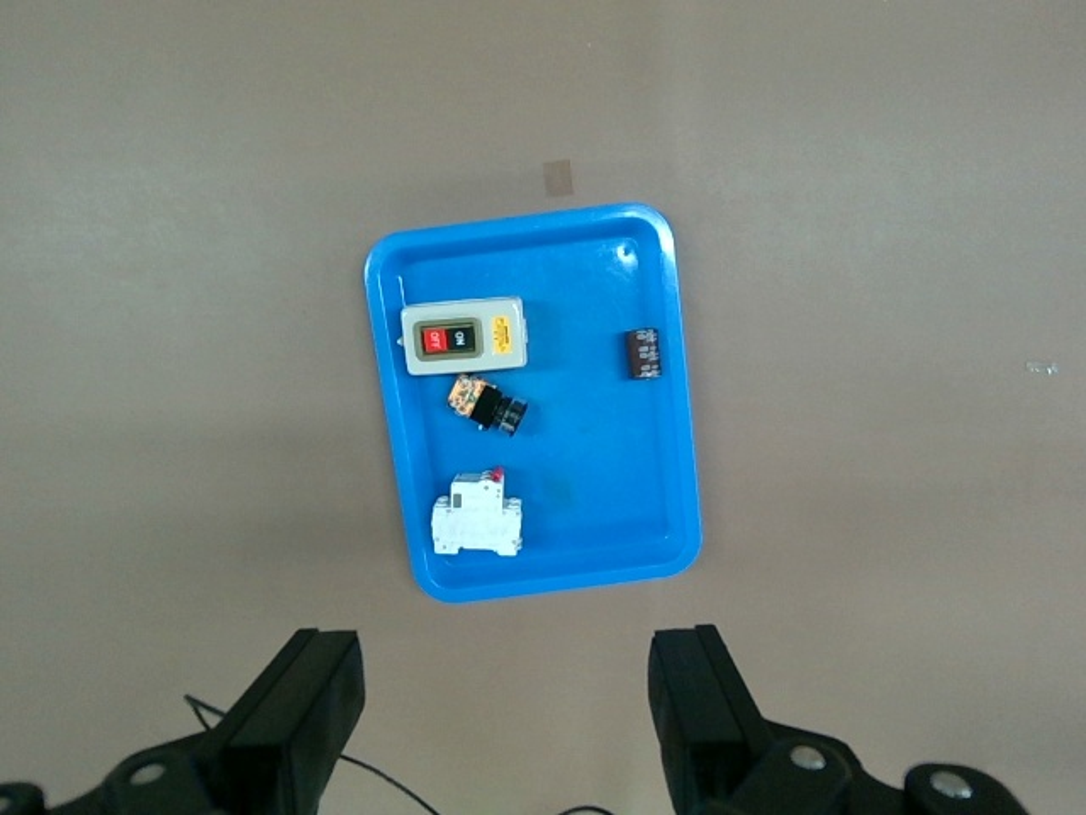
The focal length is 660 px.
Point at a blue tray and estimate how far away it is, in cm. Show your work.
Pixel: (598, 462)
Edge pixels: (512, 217), (559, 588)
Apparent size = sqrt((559 - 512)^2 + (588 - 217)^2) = 374 px
Real size: about 33.0 cm
Distance from the camera = focal length * real size / apparent size = 660 * 33.0 / 374 = 58.2 cm
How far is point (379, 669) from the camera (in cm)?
64.5
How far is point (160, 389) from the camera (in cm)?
59.7
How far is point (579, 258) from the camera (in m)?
0.58
